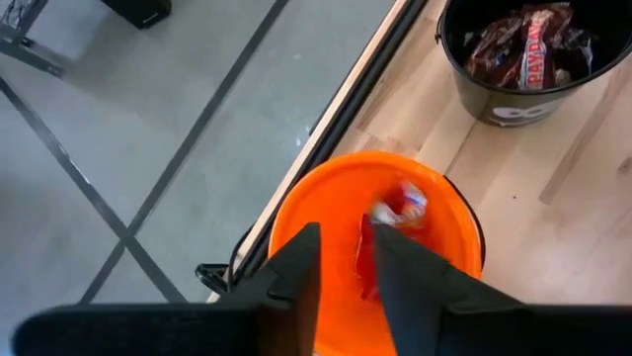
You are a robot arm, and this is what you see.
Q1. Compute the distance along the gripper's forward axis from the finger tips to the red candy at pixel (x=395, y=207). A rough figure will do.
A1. 19 centimeters forward.

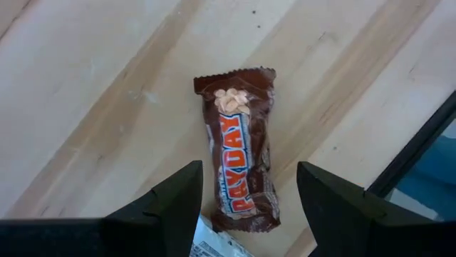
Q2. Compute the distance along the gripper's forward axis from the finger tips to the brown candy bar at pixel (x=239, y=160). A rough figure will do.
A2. 1 centimeter forward.

